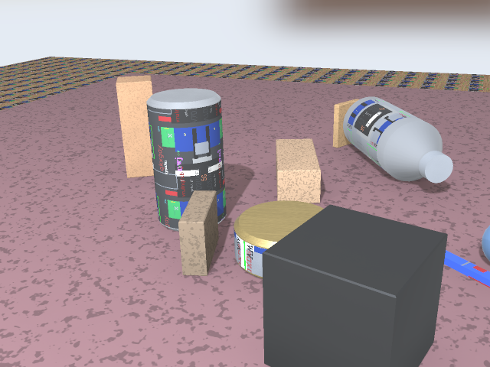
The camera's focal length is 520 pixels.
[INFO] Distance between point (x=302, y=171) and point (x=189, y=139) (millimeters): 132 millimeters
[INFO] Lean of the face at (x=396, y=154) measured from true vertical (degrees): 8°
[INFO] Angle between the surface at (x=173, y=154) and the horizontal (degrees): 90°
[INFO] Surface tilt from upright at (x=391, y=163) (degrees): 13°
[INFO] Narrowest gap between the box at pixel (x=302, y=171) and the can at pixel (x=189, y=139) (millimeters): 57 millimeters
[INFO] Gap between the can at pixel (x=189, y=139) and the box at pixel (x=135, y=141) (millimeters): 98 millimeters
